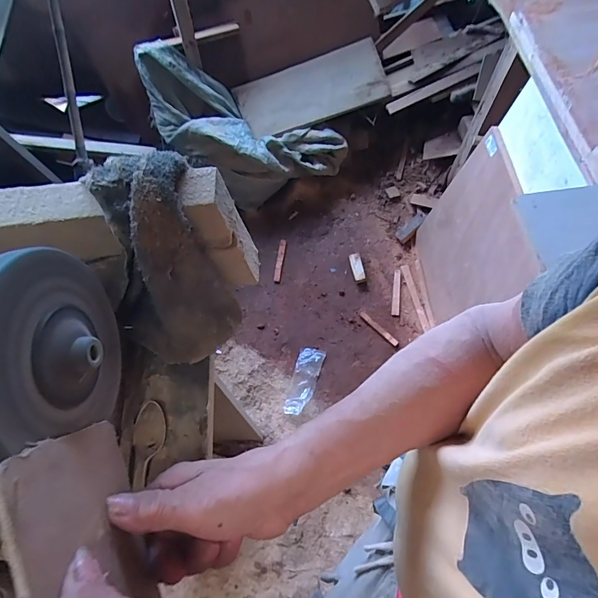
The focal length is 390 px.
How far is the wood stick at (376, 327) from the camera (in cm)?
147.6
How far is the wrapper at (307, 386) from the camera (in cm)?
139.0
